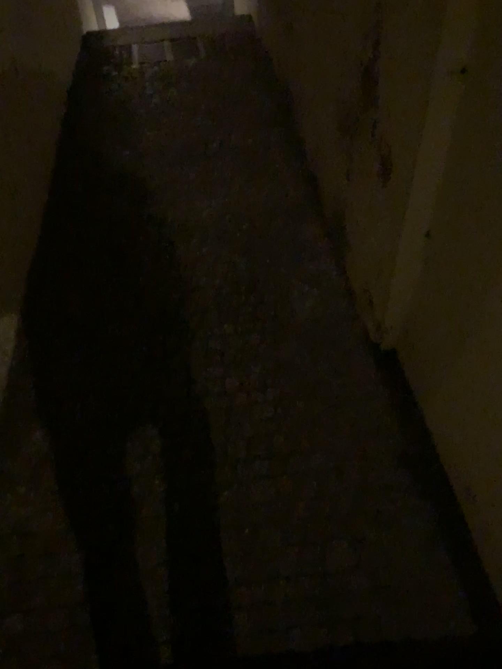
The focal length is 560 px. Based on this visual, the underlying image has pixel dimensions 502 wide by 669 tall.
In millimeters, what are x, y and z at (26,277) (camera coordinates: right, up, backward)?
(-899, 203, -2246)

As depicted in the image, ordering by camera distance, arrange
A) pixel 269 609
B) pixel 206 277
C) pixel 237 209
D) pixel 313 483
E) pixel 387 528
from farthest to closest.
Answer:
1. pixel 237 209
2. pixel 206 277
3. pixel 313 483
4. pixel 387 528
5. pixel 269 609

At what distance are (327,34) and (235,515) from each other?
5.61 ft

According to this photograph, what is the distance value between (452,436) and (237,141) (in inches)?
80.6

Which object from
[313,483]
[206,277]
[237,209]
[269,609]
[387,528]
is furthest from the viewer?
[237,209]

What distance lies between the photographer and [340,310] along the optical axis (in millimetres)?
2092

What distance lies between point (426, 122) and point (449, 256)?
13.3 inches

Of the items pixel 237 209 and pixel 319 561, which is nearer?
pixel 319 561

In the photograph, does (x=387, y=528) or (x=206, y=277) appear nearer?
(x=387, y=528)

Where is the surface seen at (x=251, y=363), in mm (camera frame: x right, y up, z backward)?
(4, -124, -1941)

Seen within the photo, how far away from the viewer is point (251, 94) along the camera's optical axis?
3377mm

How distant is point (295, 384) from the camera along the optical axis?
1.86m

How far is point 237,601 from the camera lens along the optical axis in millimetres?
1407

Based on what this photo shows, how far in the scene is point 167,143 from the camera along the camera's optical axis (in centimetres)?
303

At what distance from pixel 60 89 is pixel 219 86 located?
96 centimetres

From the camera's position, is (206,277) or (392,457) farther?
(206,277)

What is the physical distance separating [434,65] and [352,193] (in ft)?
2.48

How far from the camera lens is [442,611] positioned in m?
1.37

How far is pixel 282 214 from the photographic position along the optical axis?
2.51 m

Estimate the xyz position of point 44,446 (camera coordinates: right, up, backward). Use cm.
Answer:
(-64, -37, -174)

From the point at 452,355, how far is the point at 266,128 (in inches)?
79.8

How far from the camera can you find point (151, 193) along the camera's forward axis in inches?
106

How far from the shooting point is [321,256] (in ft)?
7.57
